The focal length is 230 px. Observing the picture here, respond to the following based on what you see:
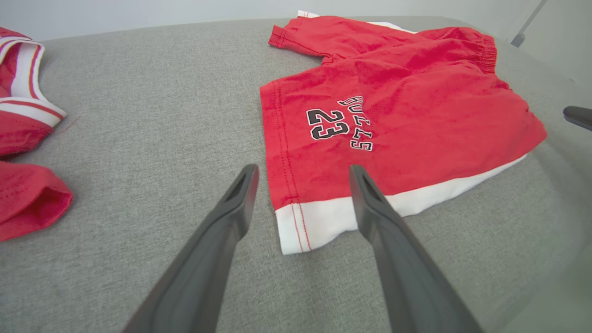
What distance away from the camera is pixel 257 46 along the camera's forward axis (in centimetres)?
27.5

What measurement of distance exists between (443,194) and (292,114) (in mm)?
136

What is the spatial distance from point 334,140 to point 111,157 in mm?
162

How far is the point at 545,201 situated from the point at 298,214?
230 mm

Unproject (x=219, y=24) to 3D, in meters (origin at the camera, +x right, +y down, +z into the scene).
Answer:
(-0.105, -0.184, 0.304)

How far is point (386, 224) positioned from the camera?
7.5 centimetres

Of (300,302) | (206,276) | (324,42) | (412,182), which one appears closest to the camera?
(206,276)

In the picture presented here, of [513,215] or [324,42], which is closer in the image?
[513,215]

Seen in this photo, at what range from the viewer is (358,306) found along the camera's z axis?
0.128 m

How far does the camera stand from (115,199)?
0.138 m

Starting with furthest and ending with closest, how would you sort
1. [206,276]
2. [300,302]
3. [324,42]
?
[324,42], [300,302], [206,276]

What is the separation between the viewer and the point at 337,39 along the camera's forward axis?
275 millimetres

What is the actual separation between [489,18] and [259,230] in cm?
98.3

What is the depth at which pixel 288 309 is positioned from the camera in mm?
122

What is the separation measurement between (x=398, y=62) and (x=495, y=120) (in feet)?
0.359

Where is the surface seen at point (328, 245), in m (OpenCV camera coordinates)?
(0.021, 0.056, 0.143)

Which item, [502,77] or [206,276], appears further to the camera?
[502,77]

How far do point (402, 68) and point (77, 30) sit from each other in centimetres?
49.6

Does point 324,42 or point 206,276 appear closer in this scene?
point 206,276

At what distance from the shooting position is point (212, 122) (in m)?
0.185

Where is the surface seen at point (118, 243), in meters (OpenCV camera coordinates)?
(-0.102, 0.049, 0.124)

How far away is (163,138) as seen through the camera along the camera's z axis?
0.169 meters

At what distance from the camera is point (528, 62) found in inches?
13.83
